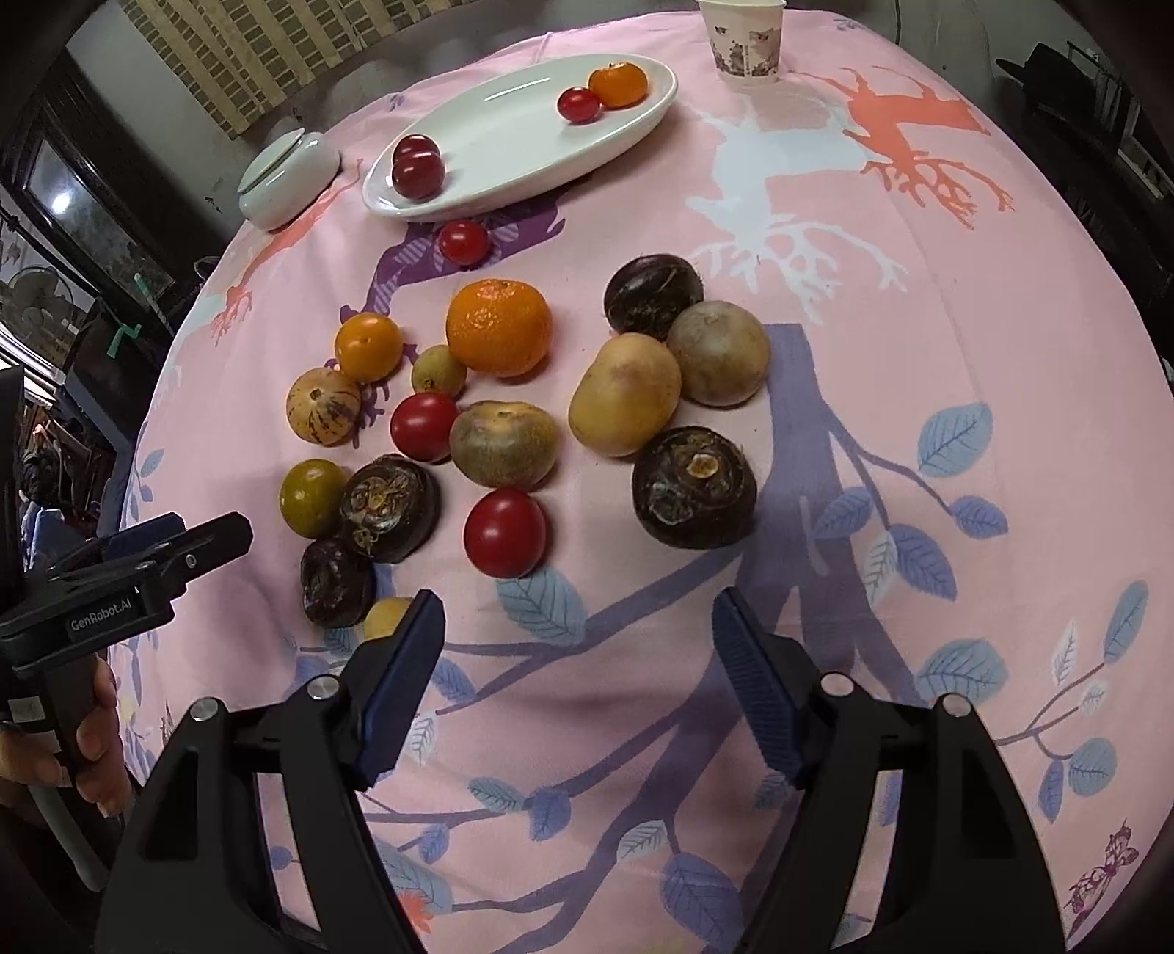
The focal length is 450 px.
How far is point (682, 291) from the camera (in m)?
0.162
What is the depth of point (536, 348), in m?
0.183
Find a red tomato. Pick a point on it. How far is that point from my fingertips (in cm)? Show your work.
Where the fingertips would meet: pixel (585, 604), depth ≈ 12.9 cm
Red tomato: pixel (505, 531), depth ≈ 15.4 cm
Forward = object depth - fingertip depth = 15.4 - 12.9 = 2.5 cm
Right of the fingertips ≈ -2.7 cm
Down from the fingertips ≈ -1.9 cm
Total distance = sqrt(forward^2 + right^2 + down^2) = sqrt(2.5^2 + (-2.7)^2 + (-1.9)^2) = 4.1 cm
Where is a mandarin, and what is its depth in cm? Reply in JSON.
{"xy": [499, 324], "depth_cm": 17.3}
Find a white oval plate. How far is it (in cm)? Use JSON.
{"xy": [513, 139], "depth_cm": 28.2}
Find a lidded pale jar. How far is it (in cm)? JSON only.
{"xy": [288, 177], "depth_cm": 33.8}
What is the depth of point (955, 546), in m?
0.123
